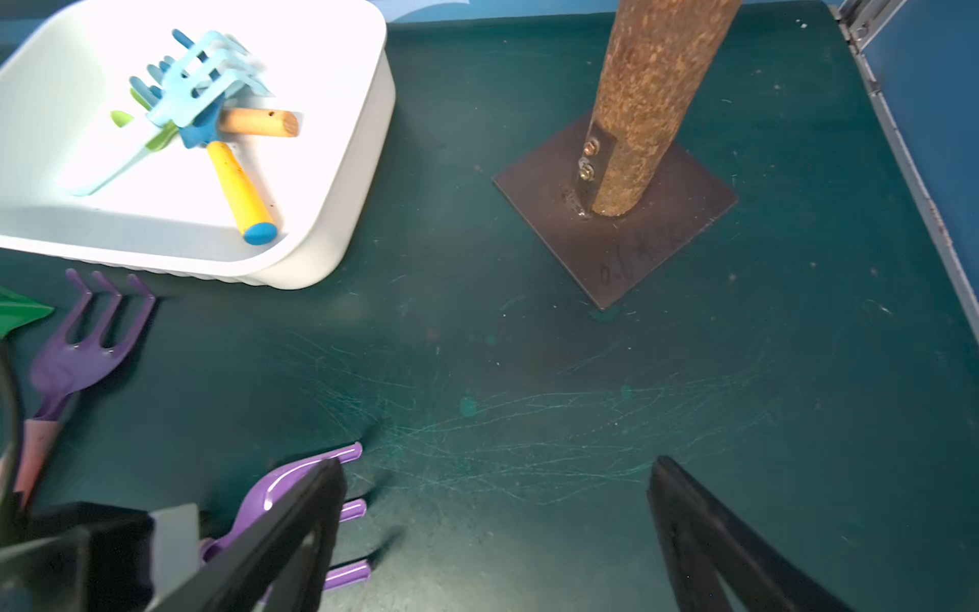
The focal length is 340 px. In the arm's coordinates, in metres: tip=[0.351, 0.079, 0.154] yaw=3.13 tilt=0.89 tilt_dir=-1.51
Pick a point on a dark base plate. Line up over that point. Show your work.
Dark base plate: pixel (610, 249)
Spot straight below the gripper: (507, 471)
Gap right in the image ≈ 0.084 m
Gap up in the image ≈ 0.151 m
Image right, in the arm's axes = (cos(yaw), sin(yaw)) = (cos(3.13), sin(3.13)) = (-1.000, 0.012)
Image up, in the arm's axes = (-sin(yaw), cos(yaw)) = (-0.012, -1.000)
Move = gap right × image right + gap up × image up = 0.084 × (-1.000, 0.012) + 0.151 × (-0.012, -1.000) = (-0.086, -0.150) m
Target = tip + move = (0.351, 0.079) + (-0.086, -0.150) = (0.265, -0.071) m
Length of the move = √((-0.086)² + (-0.150)²) = 0.173 m
Lined up to begin with (within 0.02 m)? 0.173 ≥ 0.02, so no
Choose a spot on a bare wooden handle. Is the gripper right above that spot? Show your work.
Bare wooden handle: pixel (260, 122)
Spot straight below the gripper: (507, 471)
Gap right in the image ≈ -0.240 m
Gap up in the image ≈ 0.285 m
Image right, in the arm's axes = (cos(yaw), sin(yaw)) = (cos(3.13), sin(3.13)) = (-1.000, 0.012)
Image up, in the arm's axes = (-sin(yaw), cos(yaw)) = (-0.012, -1.000)
Move = gap right × image right + gap up × image up = -0.240 × (-1.000, 0.012) + 0.285 × (-0.012, -1.000) = (0.237, -0.288) m
Target = tip + move = (0.351, 0.079) + (0.237, -0.288) = (0.588, -0.209) m
Length of the move = √(0.237² + (-0.288)²) = 0.373 m
Lined up (within 0.02 m)? 0.373 ≥ 0.02, so no
